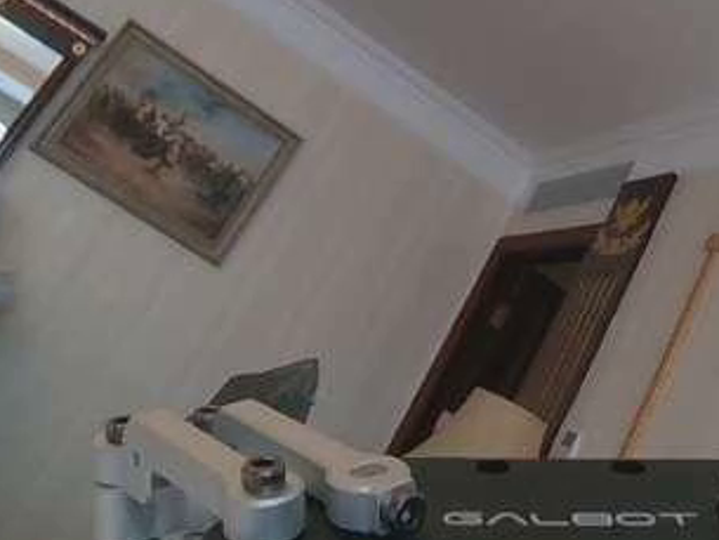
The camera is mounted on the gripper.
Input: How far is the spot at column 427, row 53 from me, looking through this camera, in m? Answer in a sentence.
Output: That's 3.68 meters.
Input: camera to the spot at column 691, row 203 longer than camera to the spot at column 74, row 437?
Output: No
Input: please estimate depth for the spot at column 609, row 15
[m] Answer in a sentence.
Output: It's about 2.73 meters away.
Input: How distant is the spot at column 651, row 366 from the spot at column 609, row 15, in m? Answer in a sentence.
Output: My estimate is 1.08 meters.
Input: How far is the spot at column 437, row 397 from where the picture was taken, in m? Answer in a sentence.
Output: Its depth is about 3.77 meters.
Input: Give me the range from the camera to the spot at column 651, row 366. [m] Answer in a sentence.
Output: Its depth is about 2.50 meters.
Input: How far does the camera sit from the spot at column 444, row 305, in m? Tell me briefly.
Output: Roughly 3.93 meters.
